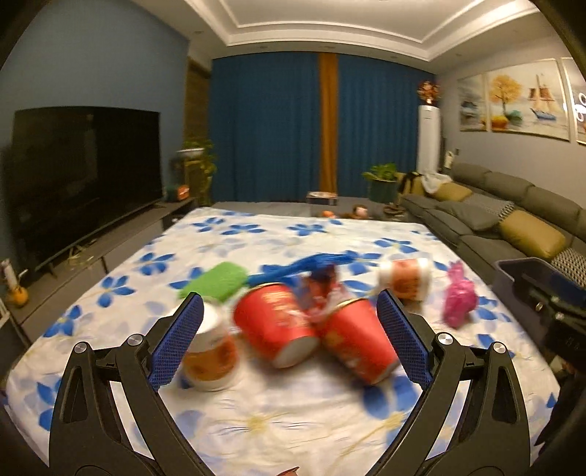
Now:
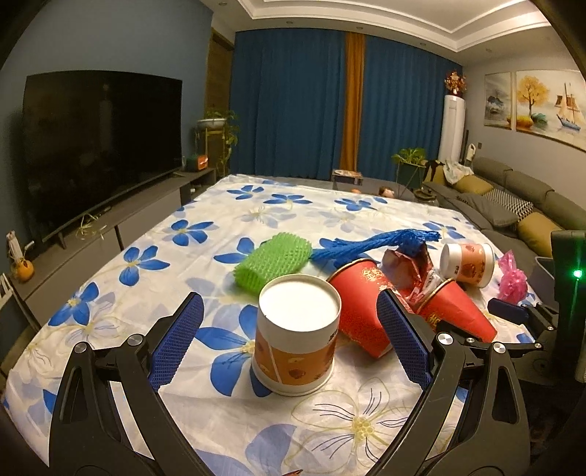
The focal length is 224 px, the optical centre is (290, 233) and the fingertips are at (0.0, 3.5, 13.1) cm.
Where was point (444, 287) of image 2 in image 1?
[349, 306]
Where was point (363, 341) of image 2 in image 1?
[266, 352]
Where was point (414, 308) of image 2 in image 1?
[316, 325]
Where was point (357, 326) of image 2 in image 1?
[258, 339]
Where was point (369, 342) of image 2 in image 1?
[267, 353]
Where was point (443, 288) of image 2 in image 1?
[347, 307]
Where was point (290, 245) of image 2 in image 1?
[225, 272]
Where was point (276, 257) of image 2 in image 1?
[212, 283]
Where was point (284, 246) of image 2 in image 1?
[220, 274]
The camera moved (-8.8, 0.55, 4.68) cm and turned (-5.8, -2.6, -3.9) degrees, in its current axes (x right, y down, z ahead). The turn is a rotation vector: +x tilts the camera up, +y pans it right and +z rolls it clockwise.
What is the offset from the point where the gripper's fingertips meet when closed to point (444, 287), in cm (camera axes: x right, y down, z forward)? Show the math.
Match in image 1: (349, 306)
Lens distortion: too large to triangulate
Estimated depth ≈ 17.7 cm
Right of the camera ≈ 15.1 cm
Down from the camera ≈ 5.3 cm
From the fingertips = (right, down, depth) - fingertips = (15.1, 5.3, 17.7) - (0.0, 3.5, 13.1) = (15.1, 1.8, 4.6) cm
Is that point where the fingertips would close? no
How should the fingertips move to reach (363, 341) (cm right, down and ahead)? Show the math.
Match in image 1: (266, 352)
Lens distortion: too large to triangulate
Estimated depth ≈ 16.8 cm
Right of the camera ≈ 6.2 cm
Down from the camera ≈ 9.2 cm
From the fingertips = (right, down, depth) - fingertips = (6.2, 9.2, 16.8) - (0.0, 3.5, 13.1) = (6.2, 5.7, 3.7) cm
Is that point where the fingertips would close? no
